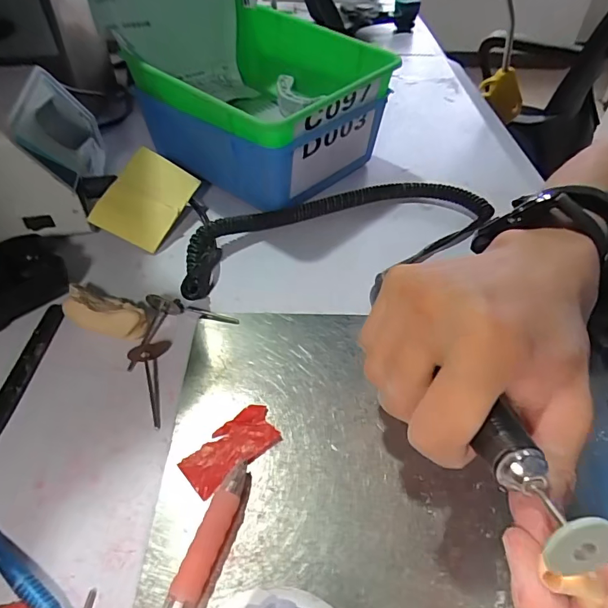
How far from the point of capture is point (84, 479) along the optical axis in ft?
0.67

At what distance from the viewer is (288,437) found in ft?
0.71

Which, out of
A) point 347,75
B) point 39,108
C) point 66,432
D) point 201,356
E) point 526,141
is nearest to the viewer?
point 66,432

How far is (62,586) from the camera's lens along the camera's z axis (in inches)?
6.85

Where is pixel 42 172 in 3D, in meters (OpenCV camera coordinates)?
(-0.166, -0.083, 0.278)

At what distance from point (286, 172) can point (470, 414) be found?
0.23m

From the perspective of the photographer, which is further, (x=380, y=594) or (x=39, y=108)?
(x=39, y=108)

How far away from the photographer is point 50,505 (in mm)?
194

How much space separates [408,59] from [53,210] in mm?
535

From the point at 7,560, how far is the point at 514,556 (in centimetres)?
18.8

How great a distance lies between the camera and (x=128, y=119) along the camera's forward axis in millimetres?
456

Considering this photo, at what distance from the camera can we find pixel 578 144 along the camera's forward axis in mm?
1417

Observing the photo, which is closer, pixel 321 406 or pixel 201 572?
pixel 201 572

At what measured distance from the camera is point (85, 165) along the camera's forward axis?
1.091 feet

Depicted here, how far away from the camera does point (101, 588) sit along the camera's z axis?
0.17 m

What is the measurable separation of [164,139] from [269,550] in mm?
317

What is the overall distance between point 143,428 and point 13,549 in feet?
0.22

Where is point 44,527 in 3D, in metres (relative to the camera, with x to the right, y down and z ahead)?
(-0.111, 0.095, 0.188)

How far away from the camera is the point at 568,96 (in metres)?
1.01

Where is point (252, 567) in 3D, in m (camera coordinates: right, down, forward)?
(-0.021, 0.106, 0.178)

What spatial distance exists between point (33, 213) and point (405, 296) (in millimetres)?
257

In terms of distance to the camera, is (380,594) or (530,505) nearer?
(530,505)

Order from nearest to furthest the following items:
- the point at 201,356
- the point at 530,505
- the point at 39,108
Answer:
the point at 530,505 → the point at 201,356 → the point at 39,108
